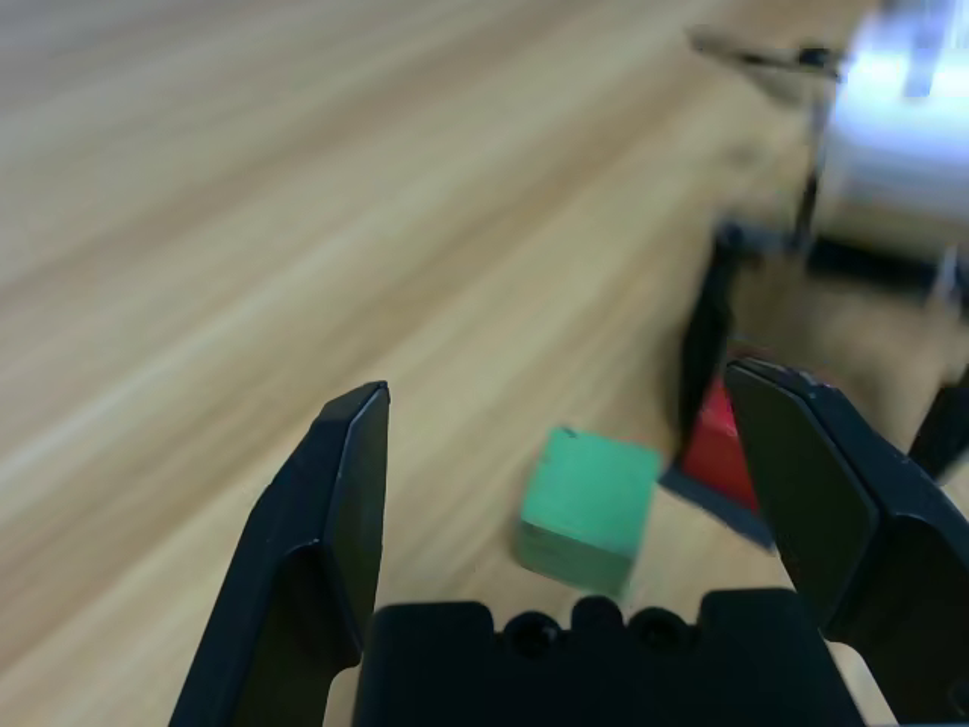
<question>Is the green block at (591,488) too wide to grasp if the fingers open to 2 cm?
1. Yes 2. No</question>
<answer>1.</answer>
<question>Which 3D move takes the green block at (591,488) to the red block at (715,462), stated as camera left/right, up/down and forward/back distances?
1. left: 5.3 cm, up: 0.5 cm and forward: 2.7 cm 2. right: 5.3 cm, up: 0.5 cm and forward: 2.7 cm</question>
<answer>2.</answer>
